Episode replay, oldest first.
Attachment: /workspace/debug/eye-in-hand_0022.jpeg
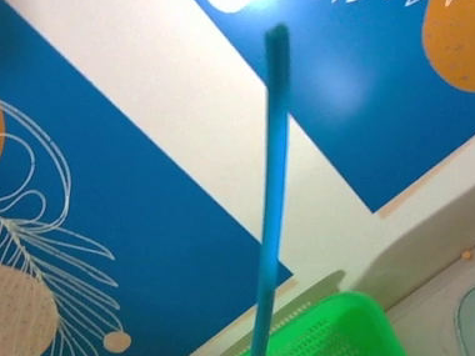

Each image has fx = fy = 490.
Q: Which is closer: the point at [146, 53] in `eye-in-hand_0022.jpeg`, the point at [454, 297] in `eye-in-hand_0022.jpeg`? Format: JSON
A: {"estimate": "point at [146, 53] in `eye-in-hand_0022.jpeg`"}
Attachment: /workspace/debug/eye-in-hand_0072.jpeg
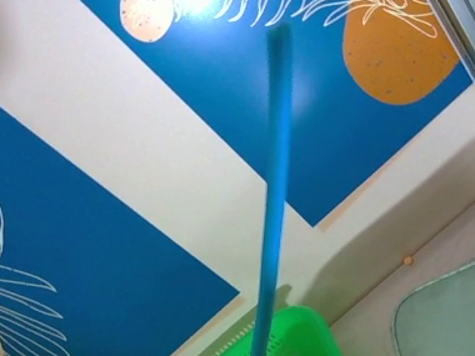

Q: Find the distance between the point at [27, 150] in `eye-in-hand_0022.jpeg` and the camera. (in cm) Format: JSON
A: {"estimate_cm": 49.9}
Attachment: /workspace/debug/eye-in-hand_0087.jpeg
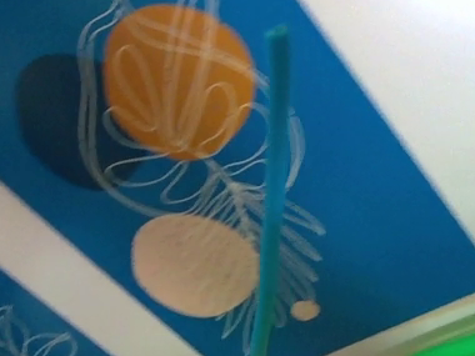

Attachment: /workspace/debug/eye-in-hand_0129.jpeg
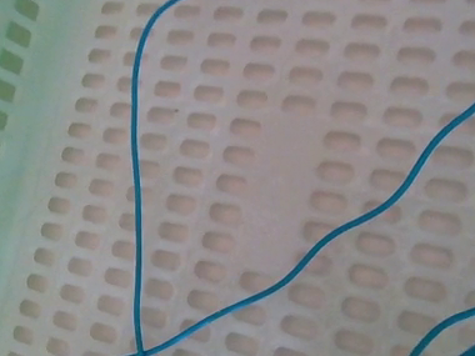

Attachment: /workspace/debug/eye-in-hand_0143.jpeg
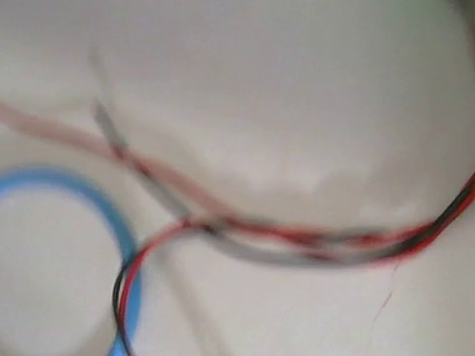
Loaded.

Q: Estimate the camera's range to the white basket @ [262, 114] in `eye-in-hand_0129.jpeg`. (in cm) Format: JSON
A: {"estimate_cm": 15.7}
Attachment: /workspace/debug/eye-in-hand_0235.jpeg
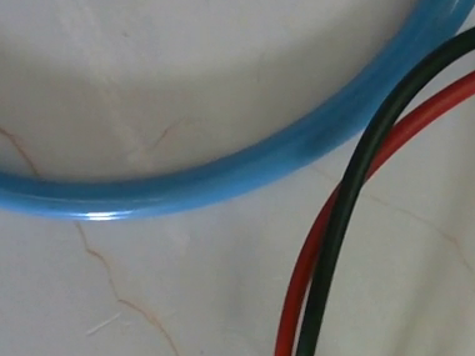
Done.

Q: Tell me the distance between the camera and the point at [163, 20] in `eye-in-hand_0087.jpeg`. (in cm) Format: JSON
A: {"estimate_cm": 48.2}
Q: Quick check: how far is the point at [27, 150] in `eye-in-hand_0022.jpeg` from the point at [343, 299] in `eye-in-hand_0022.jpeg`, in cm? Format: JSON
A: {"estimate_cm": 38.4}
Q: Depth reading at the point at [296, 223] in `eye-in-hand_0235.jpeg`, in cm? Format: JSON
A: {"estimate_cm": 10.3}
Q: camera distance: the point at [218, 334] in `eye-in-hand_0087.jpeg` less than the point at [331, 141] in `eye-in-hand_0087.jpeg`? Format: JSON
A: {"estimate": false}
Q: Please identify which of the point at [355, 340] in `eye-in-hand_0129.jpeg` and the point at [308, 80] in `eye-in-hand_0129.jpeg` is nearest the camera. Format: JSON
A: {"estimate": "point at [355, 340] in `eye-in-hand_0129.jpeg`"}
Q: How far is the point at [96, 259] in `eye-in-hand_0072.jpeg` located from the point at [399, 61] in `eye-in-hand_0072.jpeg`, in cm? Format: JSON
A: {"estimate_cm": 40.0}
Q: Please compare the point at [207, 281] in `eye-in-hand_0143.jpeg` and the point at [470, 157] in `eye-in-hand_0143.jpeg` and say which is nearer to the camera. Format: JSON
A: {"estimate": "point at [470, 157] in `eye-in-hand_0143.jpeg`"}
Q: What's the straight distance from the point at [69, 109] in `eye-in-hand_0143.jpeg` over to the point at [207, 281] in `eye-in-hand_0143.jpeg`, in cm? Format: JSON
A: {"estimate_cm": 14.2}
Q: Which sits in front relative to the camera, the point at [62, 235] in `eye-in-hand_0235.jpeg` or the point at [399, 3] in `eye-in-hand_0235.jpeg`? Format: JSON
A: {"estimate": "point at [399, 3] in `eye-in-hand_0235.jpeg`"}
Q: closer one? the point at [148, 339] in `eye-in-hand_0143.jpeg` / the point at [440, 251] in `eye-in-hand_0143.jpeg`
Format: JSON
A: {"estimate": "point at [440, 251] in `eye-in-hand_0143.jpeg`"}
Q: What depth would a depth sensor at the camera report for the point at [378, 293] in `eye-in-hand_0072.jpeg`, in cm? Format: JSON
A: {"estimate_cm": 64.9}
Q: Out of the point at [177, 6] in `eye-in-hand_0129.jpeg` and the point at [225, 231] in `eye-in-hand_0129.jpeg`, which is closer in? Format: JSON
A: {"estimate": "point at [225, 231] in `eye-in-hand_0129.jpeg`"}
